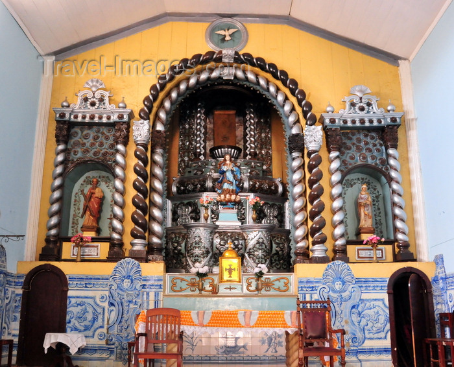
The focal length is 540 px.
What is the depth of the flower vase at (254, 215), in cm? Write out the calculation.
Endpoints: (255, 209), (253, 222)
Actual size ≈ 24.6 cm
Apparent size = √((255 − 253)² + (222 − 209)²) = 13 px
Distance = focal length × actual size ÷ apparent size = 540 × 24.6 ÷ 13 = 1021.8 cm
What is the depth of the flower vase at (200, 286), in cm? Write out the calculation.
Endpoints: (200, 277), (200, 293)
Actual size ≈ 28.3 cm
Apparent size = 293 − 277 = 16 px
Distance = focal length × actual size ÷ apparent size = 540 × 28.3 ÷ 16 = 955.1 cm
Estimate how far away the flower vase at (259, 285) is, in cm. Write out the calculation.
Endpoints: (259, 276), (259, 293)
Actual size ≈ 29.9 cm
Apparent size = 293 − 276 = 17 px
Distance = focal length × actual size ÷ apparent size = 540 × 29.9 ÷ 17 = 949.8 cm
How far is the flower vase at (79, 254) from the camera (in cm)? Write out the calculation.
Endpoints: (79, 244), (78, 261)
Actual size ≈ 31.6 cm
Apparent size = √((79 − 78)² + (261 − 244)²) = 17 px
Distance = focal length × actual size ÷ apparent size = 540 × 31.6 ÷ 17 = 1003.8 cm
